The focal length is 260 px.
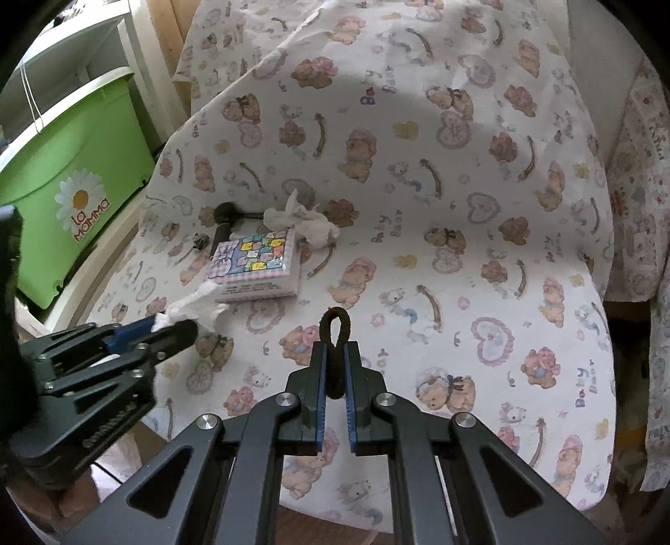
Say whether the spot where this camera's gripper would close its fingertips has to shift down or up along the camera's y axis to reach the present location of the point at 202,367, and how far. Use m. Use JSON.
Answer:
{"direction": "down", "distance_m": 0.029}

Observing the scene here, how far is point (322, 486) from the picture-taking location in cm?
11.2

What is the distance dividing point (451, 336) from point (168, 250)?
0.32 metres

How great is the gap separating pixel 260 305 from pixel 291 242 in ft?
0.18

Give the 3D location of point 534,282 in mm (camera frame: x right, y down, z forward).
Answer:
(166, 0, 167)

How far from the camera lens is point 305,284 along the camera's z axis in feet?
0.67

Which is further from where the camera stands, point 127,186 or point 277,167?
point 127,186

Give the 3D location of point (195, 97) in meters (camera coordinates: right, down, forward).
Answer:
(-0.248, -0.328, 0.317)

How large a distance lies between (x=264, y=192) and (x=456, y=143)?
0.602 feet

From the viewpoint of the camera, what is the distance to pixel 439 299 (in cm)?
17.6

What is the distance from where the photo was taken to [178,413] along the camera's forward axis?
0.487 ft

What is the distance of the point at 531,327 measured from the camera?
0.478 feet

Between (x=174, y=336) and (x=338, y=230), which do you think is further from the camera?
(x=338, y=230)

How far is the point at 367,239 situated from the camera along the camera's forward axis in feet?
0.73

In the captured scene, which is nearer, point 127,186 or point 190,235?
point 190,235

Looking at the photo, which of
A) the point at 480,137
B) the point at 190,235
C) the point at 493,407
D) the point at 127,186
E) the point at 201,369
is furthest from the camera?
the point at 127,186

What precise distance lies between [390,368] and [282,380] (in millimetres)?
70

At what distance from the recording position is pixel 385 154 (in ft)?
0.59

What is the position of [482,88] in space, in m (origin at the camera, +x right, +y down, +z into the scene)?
(0.114, -0.150, 0.131)

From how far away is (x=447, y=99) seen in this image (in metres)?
0.14

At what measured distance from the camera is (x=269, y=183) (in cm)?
23.3

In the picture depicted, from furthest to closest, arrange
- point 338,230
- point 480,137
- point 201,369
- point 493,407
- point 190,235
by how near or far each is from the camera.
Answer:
point 190,235 → point 338,230 → point 201,369 → point 480,137 → point 493,407

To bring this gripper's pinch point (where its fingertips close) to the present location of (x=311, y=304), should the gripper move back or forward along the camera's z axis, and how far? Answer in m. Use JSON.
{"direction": "forward", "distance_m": 0.062}

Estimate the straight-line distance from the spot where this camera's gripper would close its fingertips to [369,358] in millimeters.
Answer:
38

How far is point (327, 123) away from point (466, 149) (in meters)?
0.11

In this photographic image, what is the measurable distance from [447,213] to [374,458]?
0.20 m

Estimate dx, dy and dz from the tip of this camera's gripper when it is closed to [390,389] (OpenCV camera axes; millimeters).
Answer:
(32, 28, 14)
